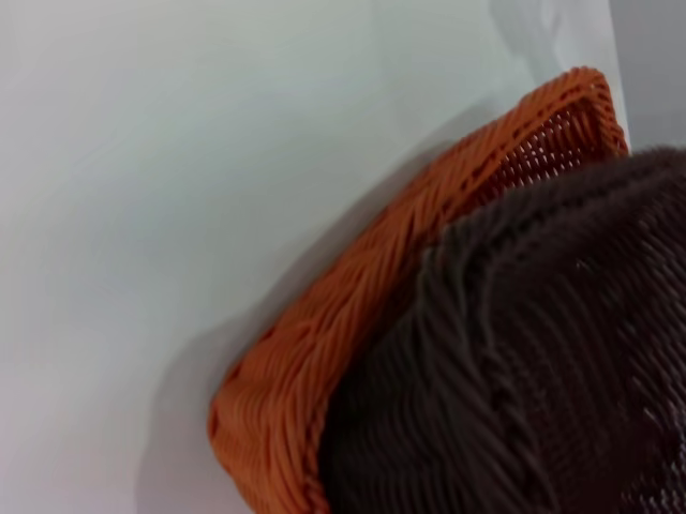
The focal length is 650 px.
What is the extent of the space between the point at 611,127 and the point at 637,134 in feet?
1.087

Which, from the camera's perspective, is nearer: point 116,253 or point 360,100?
point 116,253

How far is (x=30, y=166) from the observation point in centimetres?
22.0

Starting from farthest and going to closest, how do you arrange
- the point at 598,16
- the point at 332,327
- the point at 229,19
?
1. the point at 598,16
2. the point at 229,19
3. the point at 332,327

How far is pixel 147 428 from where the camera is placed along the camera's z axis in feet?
0.838

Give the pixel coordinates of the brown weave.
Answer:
(536, 365)

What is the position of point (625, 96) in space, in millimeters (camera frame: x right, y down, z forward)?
(264, -156, 630)

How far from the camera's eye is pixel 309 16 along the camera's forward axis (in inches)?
12.38

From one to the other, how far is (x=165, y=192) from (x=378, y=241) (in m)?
0.088

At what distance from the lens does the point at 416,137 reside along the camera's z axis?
0.381 meters

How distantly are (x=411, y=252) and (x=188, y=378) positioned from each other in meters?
0.106

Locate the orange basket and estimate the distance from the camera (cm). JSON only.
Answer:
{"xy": [343, 333], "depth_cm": 21.6}

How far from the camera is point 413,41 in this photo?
37.6 cm

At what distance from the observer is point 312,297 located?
27.5 centimetres

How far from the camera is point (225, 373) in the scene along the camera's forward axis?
0.928 feet

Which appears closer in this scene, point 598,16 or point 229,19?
point 229,19

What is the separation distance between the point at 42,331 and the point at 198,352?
6.5cm

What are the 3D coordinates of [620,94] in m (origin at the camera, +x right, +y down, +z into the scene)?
(0.254, -0.155, 0.618)

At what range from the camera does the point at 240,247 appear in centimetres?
28.7
